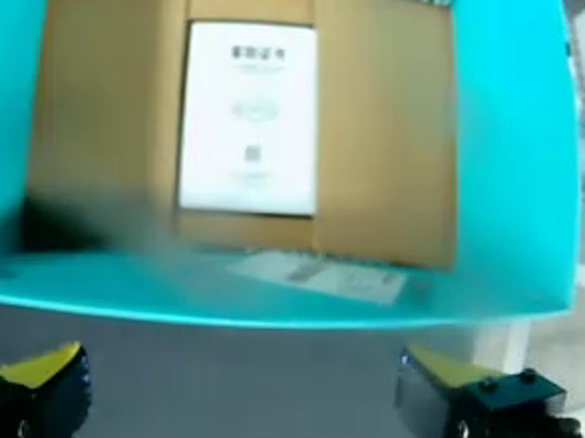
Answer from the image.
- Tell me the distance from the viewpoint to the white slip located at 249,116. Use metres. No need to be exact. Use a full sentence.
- The white slip located at 249,116 sits 0.35 metres from the camera.
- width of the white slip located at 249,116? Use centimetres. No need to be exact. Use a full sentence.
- A grasp on the white slip located at 249,116 requires a jaw opening of about 11 centimetres.
